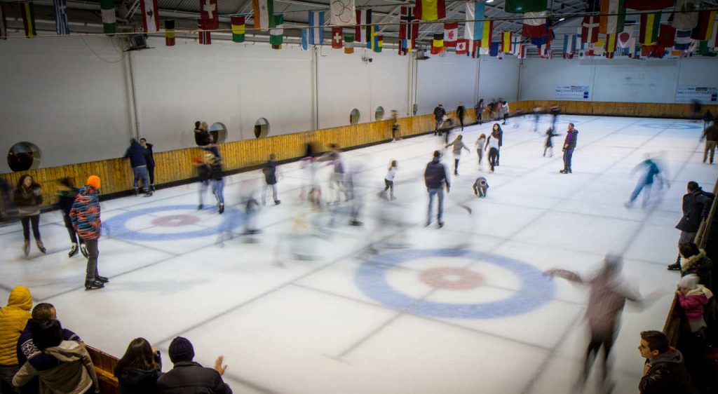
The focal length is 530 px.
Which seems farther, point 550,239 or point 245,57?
point 245,57

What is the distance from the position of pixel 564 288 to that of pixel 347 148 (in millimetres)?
16394

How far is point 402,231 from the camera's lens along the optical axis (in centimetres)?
1216

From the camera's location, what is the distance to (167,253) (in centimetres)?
1070

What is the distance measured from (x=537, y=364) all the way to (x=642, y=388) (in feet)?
6.93

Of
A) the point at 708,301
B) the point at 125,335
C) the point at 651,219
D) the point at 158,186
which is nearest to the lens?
the point at 708,301

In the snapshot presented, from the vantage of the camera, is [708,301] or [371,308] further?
[371,308]

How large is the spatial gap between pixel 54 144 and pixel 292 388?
40.5 feet

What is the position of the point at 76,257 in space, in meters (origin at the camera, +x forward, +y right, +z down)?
(10.52, -5.62, 1.20)

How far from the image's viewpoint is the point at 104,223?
12.7 m

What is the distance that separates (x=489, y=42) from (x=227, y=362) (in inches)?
576

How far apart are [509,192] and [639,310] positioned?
33.3ft

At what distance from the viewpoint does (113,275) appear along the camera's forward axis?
953 cm

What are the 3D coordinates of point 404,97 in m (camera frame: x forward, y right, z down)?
(30.30, 2.63, -5.67)

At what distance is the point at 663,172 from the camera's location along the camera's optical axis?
1848 cm

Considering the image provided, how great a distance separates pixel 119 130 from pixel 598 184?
15266 millimetres

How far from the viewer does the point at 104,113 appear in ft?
52.4

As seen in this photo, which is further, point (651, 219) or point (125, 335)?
point (651, 219)

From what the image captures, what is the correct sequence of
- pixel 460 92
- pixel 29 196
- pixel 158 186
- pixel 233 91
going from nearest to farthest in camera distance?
pixel 29 196 < pixel 158 186 < pixel 233 91 < pixel 460 92

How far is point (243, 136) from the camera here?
2083 centimetres

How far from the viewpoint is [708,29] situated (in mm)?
14961

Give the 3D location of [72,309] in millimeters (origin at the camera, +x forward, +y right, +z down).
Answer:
(8164, -4413, 1734)

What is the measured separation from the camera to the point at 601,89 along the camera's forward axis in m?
41.5
